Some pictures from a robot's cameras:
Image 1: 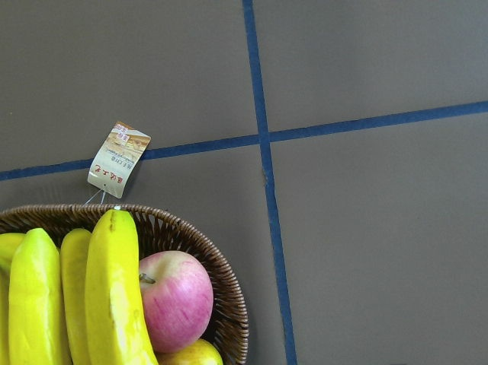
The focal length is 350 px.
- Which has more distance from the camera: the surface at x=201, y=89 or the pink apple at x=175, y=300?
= surface at x=201, y=89
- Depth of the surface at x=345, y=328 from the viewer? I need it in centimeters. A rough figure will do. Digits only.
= 35
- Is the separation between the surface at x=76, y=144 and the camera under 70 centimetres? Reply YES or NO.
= YES.
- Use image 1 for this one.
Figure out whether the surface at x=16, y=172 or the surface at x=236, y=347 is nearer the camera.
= surface at x=236, y=347
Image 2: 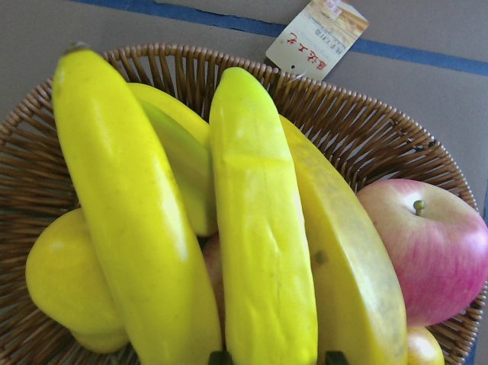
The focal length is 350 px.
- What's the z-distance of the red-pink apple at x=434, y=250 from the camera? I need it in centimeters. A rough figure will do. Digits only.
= 17
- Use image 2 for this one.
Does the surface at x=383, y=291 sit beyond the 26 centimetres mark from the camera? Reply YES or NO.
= NO.
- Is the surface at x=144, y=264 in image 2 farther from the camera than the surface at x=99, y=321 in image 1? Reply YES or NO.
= NO.
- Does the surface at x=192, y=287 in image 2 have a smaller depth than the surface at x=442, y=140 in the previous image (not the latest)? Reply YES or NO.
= YES.
